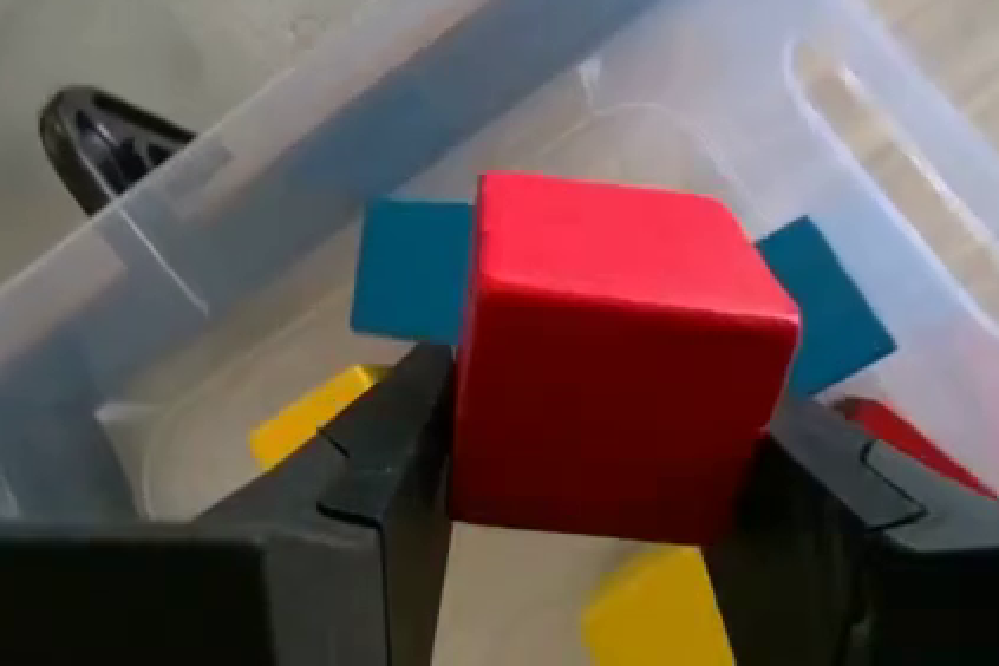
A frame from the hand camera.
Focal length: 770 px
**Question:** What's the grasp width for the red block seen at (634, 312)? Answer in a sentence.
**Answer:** The red block seen at (634, 312) is approximately 3.0 cm in width.

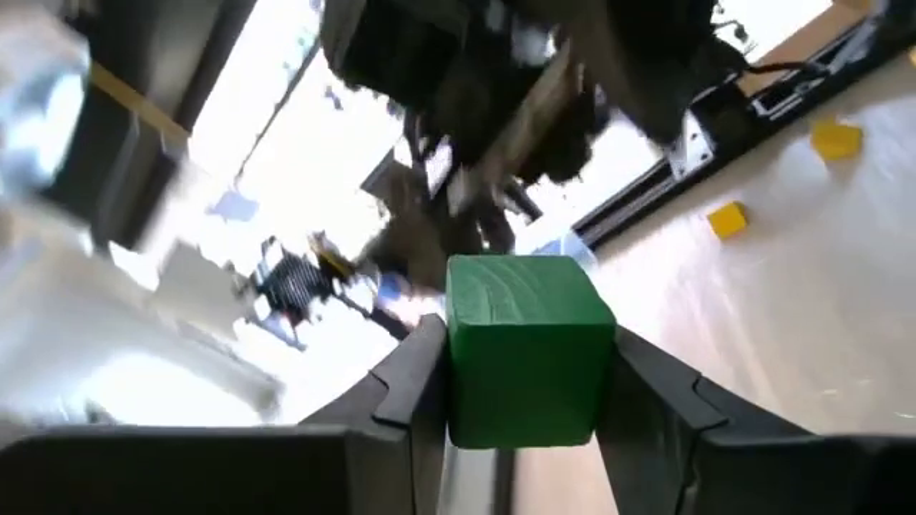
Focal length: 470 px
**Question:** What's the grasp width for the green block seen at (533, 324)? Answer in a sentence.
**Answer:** The green block seen at (533, 324) is approximately 3.0 cm in width.

